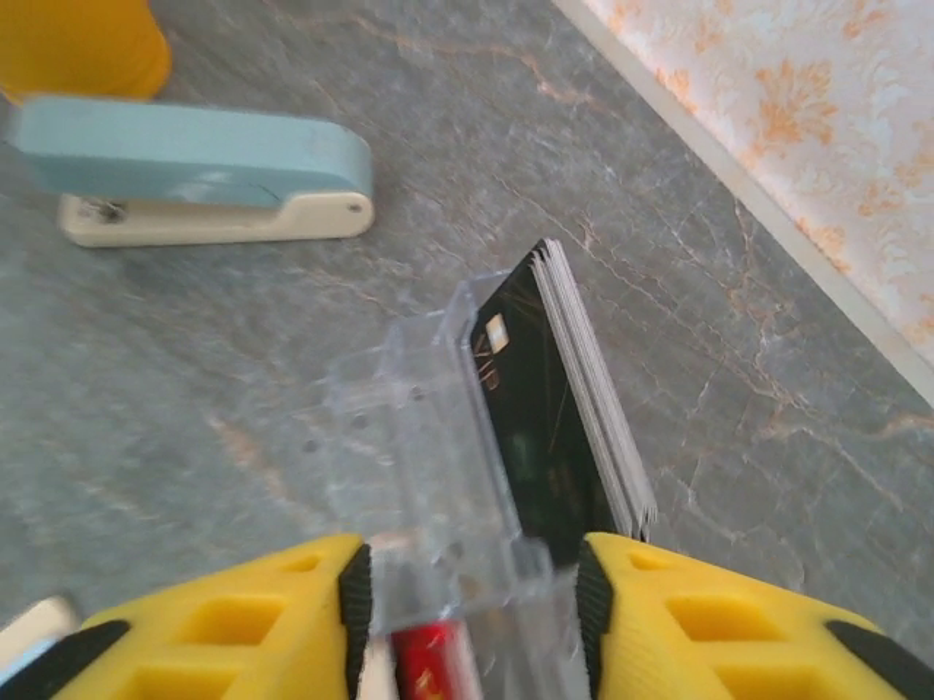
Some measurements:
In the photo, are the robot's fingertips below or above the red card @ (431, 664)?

Above.

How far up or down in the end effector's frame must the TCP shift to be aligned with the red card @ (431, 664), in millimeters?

92 mm down.

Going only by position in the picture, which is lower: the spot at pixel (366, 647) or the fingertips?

The spot at pixel (366, 647).

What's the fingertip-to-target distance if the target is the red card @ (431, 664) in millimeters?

103 mm.

